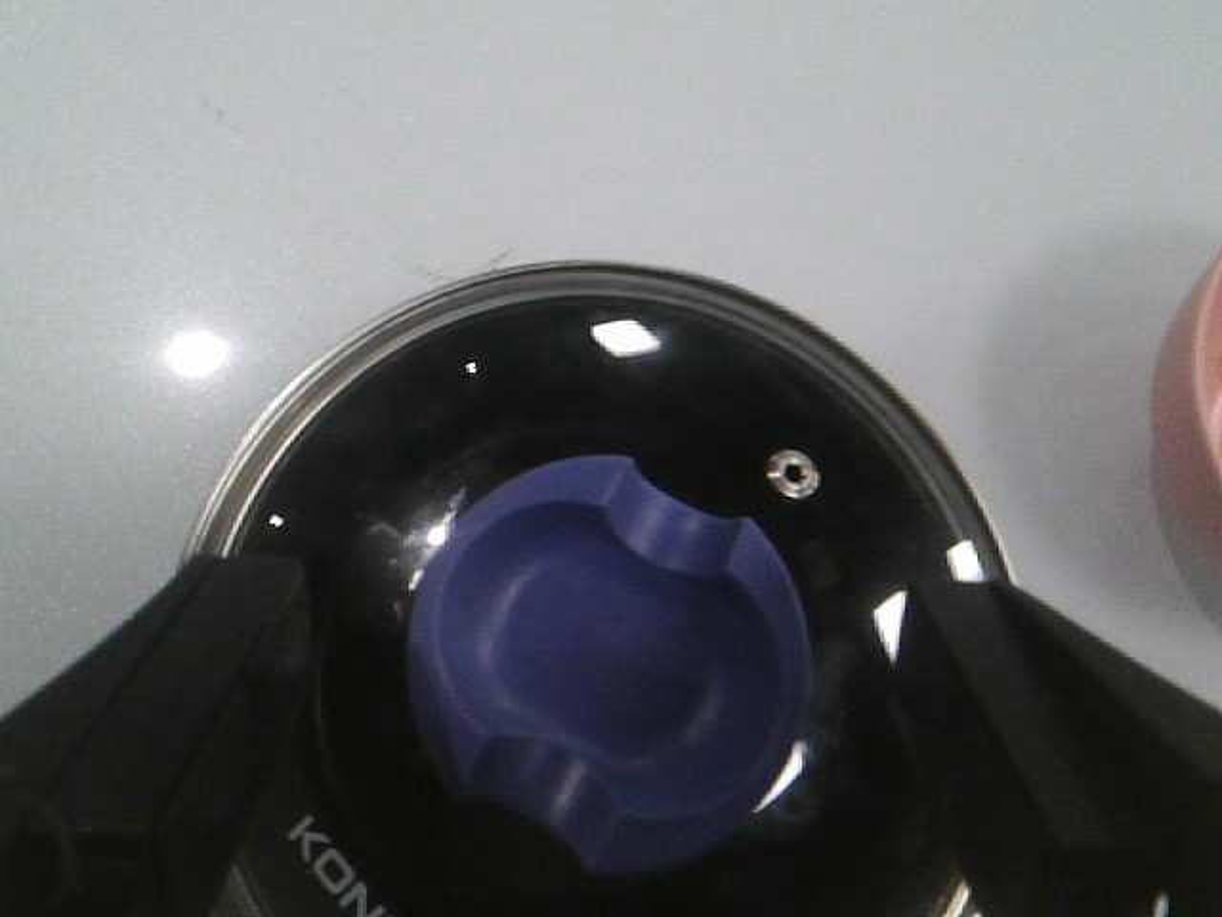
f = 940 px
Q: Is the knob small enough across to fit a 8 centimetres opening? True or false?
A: true
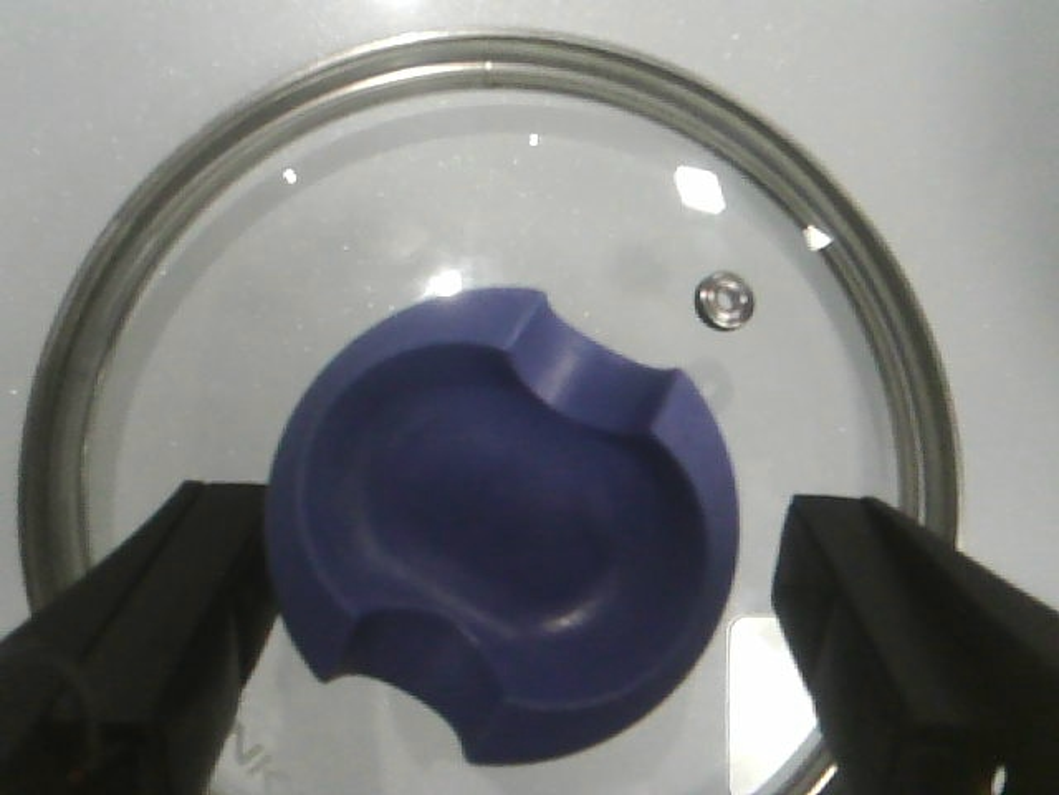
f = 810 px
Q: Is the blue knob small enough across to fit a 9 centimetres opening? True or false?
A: true
